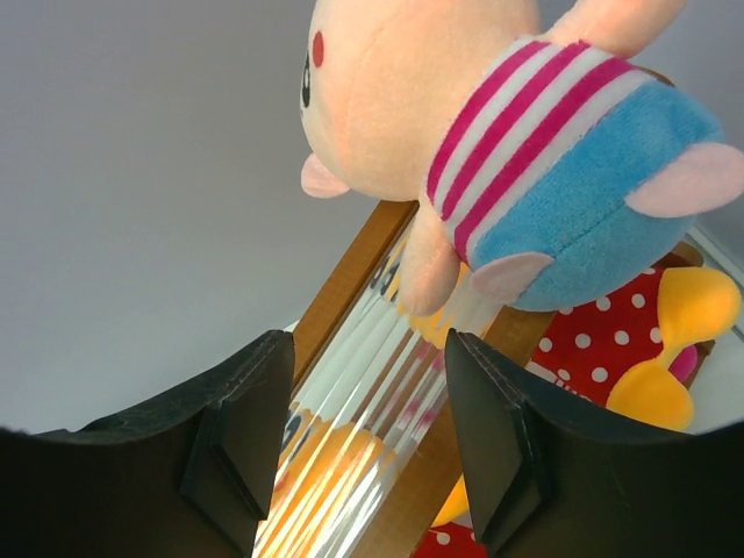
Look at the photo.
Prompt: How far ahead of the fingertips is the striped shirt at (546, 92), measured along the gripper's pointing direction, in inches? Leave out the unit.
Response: 2.1

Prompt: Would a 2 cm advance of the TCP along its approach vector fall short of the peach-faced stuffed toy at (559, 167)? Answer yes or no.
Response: Yes

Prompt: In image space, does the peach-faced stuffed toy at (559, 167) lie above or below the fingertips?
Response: Above

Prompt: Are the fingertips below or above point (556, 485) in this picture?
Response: Above

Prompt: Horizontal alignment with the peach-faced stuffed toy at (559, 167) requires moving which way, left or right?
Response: right

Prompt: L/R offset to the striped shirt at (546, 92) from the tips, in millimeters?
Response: right: 58

